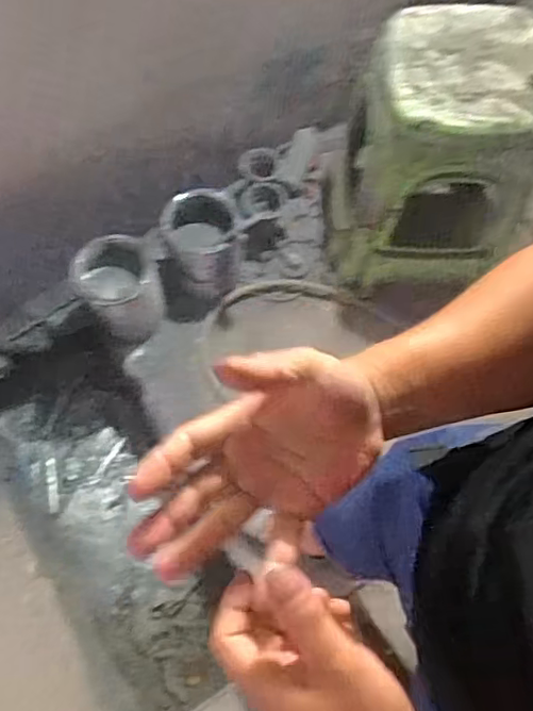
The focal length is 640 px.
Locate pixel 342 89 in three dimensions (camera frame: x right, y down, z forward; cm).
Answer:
(20.0, -70.9, 178.5)

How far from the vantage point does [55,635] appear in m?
1.39

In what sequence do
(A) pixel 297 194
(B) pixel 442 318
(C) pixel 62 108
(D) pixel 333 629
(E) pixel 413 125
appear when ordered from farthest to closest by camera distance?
(A) pixel 297 194
(C) pixel 62 108
(E) pixel 413 125
(B) pixel 442 318
(D) pixel 333 629

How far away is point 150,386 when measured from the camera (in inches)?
60.57

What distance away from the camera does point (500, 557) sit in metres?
0.37

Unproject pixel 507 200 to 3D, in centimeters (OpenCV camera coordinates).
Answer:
(48.8, -31.2, 135.3)

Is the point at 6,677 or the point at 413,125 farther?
the point at 6,677

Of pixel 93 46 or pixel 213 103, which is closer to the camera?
pixel 93 46

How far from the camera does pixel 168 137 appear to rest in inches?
60.91

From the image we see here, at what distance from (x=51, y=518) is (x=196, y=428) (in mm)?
1359

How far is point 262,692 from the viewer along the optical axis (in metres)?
0.32

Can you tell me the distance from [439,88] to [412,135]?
10.4cm

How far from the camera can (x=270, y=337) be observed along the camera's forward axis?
5.104 ft

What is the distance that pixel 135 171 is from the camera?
1.55 m

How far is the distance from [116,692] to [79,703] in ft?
0.27

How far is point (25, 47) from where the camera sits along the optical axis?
1118mm

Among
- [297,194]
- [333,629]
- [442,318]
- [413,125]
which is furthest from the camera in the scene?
[297,194]

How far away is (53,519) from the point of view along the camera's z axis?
1.57 metres

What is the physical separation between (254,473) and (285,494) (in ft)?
0.08

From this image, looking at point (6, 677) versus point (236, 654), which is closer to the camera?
point (236, 654)

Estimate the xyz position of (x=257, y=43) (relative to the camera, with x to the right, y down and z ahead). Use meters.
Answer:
(-0.021, -0.706, 1.505)

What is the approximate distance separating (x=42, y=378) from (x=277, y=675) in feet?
5.16

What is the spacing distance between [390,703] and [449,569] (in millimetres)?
110
